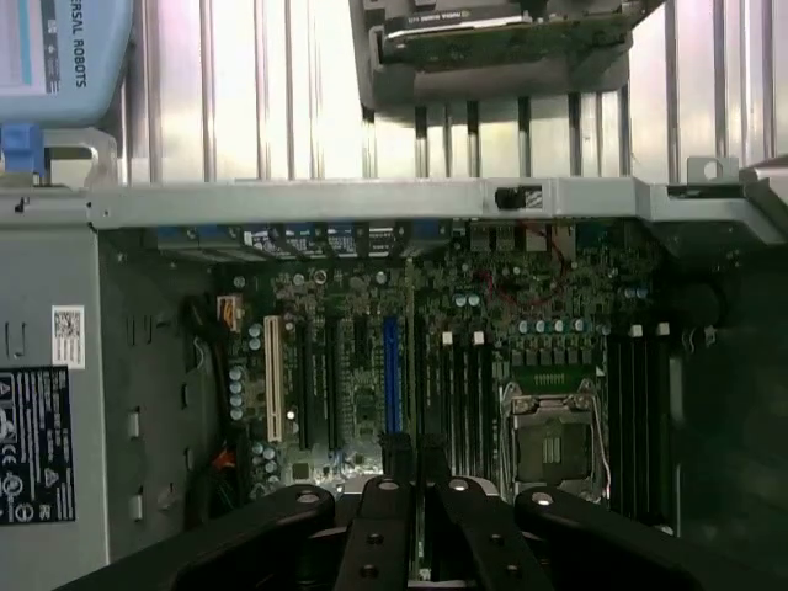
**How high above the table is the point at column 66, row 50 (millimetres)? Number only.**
42

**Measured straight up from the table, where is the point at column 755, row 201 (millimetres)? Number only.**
147

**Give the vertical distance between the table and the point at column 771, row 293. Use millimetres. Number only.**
103

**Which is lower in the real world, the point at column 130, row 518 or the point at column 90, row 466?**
point at column 130, row 518

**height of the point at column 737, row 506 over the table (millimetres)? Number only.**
61

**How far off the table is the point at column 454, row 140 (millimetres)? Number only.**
0

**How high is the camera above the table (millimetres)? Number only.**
354

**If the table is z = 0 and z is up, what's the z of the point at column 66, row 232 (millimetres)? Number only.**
155

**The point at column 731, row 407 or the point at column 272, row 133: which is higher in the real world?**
point at column 731, row 407

